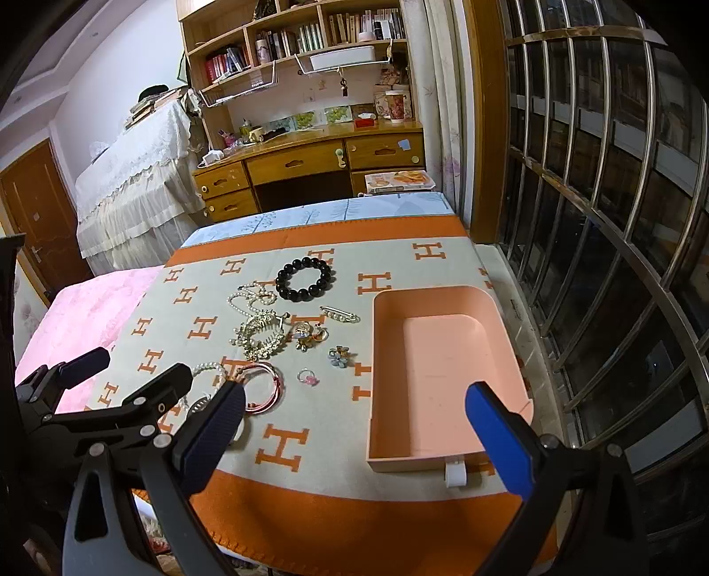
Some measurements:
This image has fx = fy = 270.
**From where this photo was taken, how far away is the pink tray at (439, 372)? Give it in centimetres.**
25.6 cm

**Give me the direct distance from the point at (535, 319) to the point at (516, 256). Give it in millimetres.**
255 mm

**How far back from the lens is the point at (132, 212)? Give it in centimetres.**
117.7 cm

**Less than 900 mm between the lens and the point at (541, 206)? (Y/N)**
Y

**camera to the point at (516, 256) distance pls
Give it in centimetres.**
81.4 cm

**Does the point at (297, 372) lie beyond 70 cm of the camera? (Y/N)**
N

